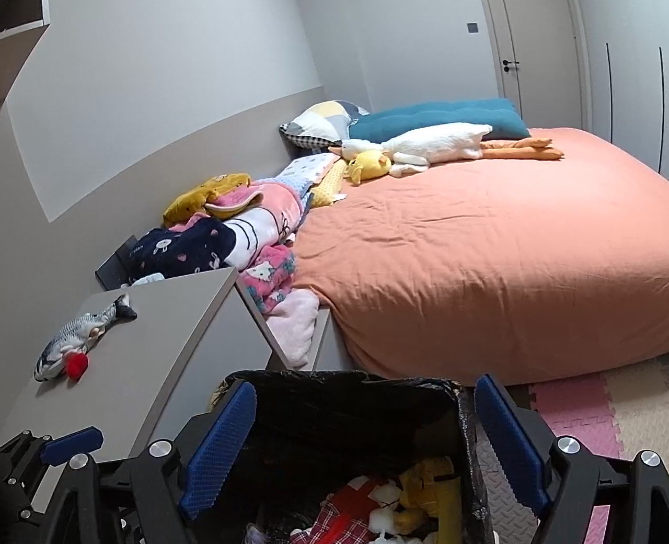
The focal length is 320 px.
Where along the depth axis is the spot at pixel (368, 55), counting from the camera? Reply in plain English.
Approximately 231.9 centimetres.

Who's closer to the camera, the spot at pixel (110, 422) or the spot at pixel (431, 128)? Reply in plain English.
Closer: the spot at pixel (110, 422)

When you look at this picture and think about how far things are from the camera, which would you say is nearer, the spot at pixel (211, 530) or the spot at pixel (547, 483)? Reply in plain English.
The spot at pixel (547, 483), by the look of it.

ok so the spot at pixel (154, 279) and the spot at pixel (190, 410), which one is further away from the camera in this shot
Reply in plain English.
The spot at pixel (154, 279) is the more distant one.

